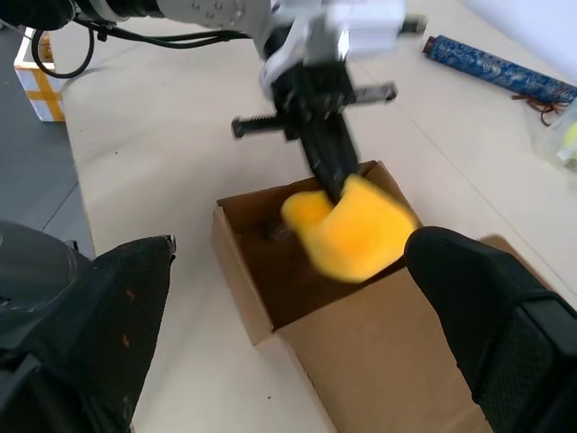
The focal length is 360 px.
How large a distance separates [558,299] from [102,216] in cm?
34.2

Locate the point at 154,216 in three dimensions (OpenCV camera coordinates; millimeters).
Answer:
(-122, 1, 332)

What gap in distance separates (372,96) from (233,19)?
0.115m

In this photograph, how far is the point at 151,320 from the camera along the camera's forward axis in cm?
8.2

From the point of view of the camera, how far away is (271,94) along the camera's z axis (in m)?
0.235

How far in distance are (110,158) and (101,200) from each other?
0.056 m

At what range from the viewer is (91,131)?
0.385 meters

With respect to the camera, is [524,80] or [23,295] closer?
[23,295]

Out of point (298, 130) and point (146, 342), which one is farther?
point (298, 130)

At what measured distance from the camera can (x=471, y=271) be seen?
2.86 inches

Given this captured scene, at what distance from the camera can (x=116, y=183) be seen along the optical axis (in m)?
0.350

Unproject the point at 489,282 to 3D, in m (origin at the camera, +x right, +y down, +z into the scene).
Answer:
(0.039, 0.013, 0.067)

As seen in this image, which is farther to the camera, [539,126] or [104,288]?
[539,126]

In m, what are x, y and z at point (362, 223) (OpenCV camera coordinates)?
(0.046, 0.004, 0.211)

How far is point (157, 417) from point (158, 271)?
0.673 ft

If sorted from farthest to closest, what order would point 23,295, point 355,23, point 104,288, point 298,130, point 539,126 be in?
point 539,126
point 23,295
point 298,130
point 355,23
point 104,288

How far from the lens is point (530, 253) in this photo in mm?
383

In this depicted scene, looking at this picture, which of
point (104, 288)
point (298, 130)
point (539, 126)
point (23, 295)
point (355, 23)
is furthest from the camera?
point (539, 126)

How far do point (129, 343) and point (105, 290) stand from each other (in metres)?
0.013

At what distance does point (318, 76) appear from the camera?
0.213 metres

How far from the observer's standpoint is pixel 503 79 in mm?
547

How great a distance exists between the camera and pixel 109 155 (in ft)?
1.213

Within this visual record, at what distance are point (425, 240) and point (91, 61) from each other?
1.634 feet
